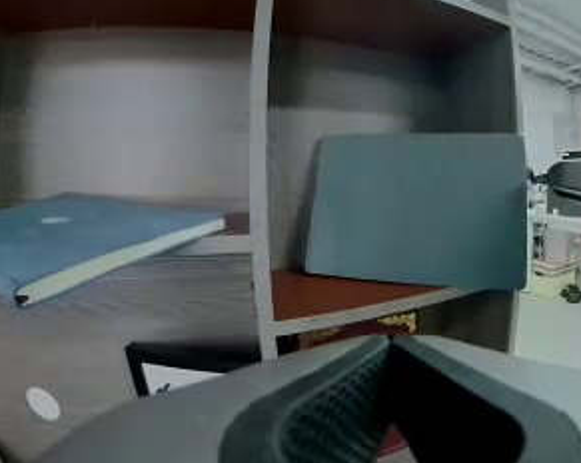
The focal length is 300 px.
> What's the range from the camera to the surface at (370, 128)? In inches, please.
approx. 13.4 inches
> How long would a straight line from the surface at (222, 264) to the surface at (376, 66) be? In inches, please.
approx. 11.6 inches
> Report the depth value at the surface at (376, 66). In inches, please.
approx. 12.9 inches
